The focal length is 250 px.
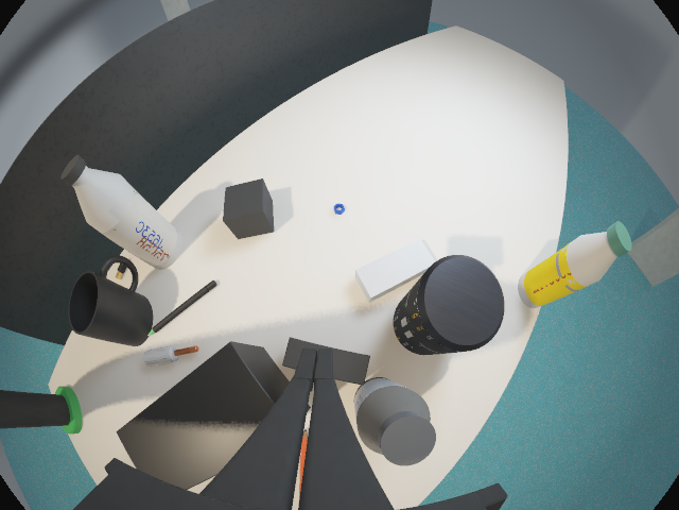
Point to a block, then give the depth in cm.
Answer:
[343, 360], 21.7 cm

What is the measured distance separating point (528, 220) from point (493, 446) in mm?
1014

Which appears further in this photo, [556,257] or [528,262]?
[528,262]

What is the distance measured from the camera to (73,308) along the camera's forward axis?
0.597ft

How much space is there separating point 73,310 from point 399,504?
0.451 metres

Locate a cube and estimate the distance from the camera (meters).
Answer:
(248, 209), 0.271 meters

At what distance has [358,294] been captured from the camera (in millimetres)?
280

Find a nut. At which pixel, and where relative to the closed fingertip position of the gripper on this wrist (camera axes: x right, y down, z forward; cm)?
(338, 206), offset (1.4, -12.9, 16.8)

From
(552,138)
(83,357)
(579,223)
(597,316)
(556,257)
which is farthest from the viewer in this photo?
(579,223)

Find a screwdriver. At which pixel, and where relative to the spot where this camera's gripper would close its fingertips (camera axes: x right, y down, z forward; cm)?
[166, 355], offset (-19.3, 5.4, 7.8)

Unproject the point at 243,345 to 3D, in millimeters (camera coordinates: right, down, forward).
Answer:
(-85, 80, 201)

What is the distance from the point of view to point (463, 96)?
44.5 centimetres

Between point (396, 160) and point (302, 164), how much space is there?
142 millimetres

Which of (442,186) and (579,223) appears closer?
(442,186)

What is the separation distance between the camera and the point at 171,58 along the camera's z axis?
0.289 metres

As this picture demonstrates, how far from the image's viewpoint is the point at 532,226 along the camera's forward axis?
0.308m

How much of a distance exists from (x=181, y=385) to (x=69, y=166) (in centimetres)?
24.2

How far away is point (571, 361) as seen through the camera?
31.50 inches

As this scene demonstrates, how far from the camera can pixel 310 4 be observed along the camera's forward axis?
40.9cm

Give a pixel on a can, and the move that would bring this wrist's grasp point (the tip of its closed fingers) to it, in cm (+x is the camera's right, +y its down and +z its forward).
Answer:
[450, 308], offset (9.2, -2.8, 0.5)

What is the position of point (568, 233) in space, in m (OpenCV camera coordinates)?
(1.392, -0.132, 1.080)

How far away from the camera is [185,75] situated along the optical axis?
0.338 metres

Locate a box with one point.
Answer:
[205, 417]
